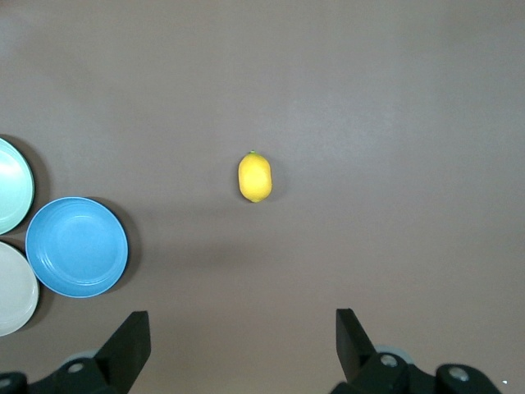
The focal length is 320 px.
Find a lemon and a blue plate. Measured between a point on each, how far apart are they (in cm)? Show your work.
Lemon: pixel (254, 167), depth ≈ 54.9 cm
Blue plate: pixel (75, 238), depth ≈ 62.1 cm
Gap across the image ≈ 37.9 cm
Depth gap = 62.1 - 54.9 = 7.2 cm
Distance = sqrt(gap across the image^2 + depth gap^2) = sqrt(37.9^2 + 7.2^2) = 38.6 cm
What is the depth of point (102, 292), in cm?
61.4
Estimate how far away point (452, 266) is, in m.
0.617
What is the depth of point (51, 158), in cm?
61.7
